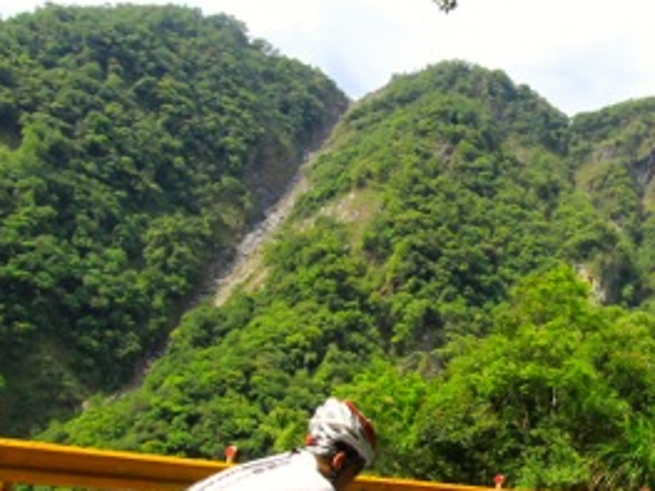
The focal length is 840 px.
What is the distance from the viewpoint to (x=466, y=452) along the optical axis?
2191 centimetres

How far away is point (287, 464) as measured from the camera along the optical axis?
115 inches

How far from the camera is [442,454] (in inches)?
873

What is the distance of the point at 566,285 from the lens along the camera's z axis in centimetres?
2951

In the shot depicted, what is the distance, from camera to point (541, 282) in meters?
29.6

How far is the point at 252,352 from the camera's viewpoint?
75796mm

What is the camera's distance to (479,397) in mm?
23040

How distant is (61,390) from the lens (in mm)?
81648

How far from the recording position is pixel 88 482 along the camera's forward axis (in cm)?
708
